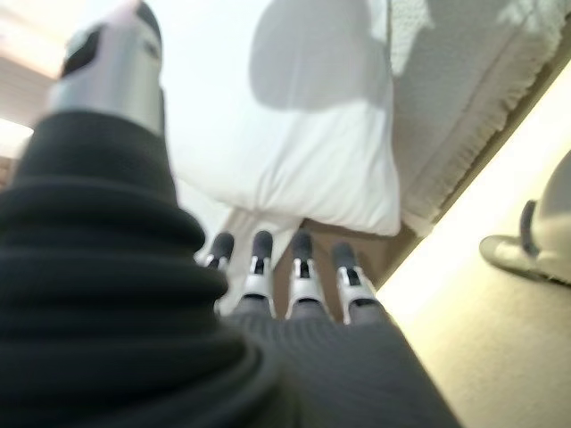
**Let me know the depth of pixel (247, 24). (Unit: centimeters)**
It's about 39.2 cm away.

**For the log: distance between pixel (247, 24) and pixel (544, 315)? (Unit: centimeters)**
They're about 65.3 cm apart.

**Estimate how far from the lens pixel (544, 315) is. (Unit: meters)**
Its depth is about 0.462 m.

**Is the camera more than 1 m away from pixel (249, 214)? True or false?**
False

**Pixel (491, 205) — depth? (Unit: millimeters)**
Roughly 538 mm.

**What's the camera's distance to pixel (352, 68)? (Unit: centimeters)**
I'd say 33.8 cm.

